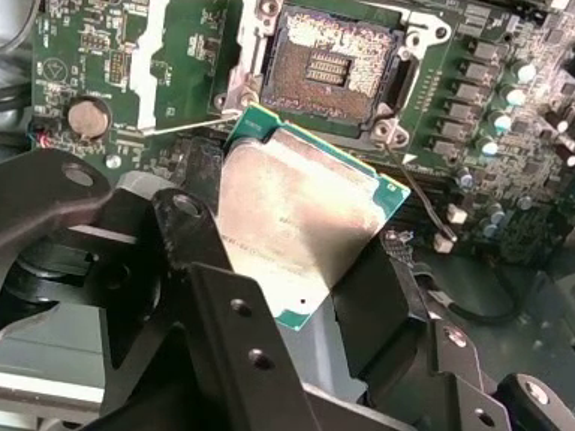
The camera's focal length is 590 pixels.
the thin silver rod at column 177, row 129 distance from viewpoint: 31 cm
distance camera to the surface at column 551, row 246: 35 cm
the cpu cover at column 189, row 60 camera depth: 29 cm
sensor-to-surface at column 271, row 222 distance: 14 cm
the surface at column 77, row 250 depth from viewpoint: 10 cm
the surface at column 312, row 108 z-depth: 30 cm
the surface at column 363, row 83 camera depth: 30 cm
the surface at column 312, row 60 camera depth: 29 cm
